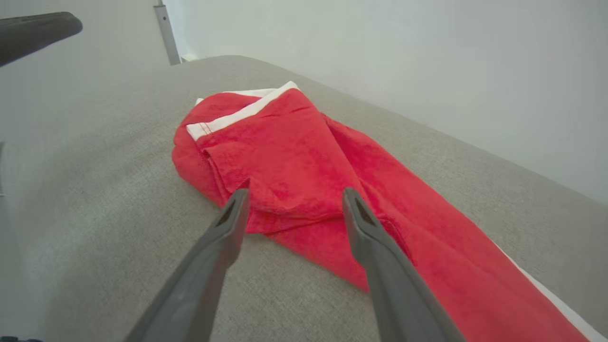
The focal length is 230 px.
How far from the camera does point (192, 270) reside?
67mm

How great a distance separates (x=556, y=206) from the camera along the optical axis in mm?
218

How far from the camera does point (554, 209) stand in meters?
0.215

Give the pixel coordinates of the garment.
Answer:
(304,175)

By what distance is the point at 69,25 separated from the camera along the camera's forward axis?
197mm
